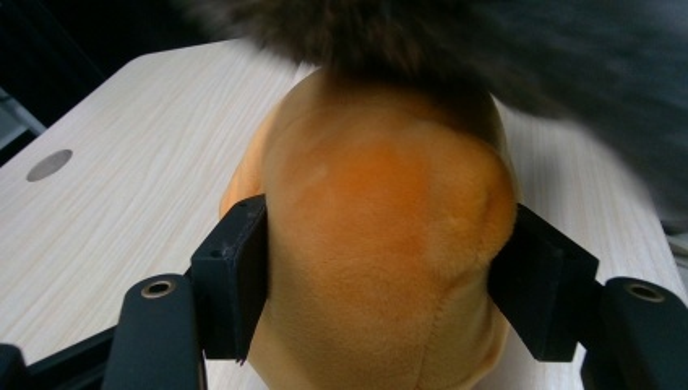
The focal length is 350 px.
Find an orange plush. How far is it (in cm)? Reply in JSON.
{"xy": [375, 164], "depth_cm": 7.2}
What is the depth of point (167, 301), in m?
0.063
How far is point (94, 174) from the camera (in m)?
0.338
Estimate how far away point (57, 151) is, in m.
0.395
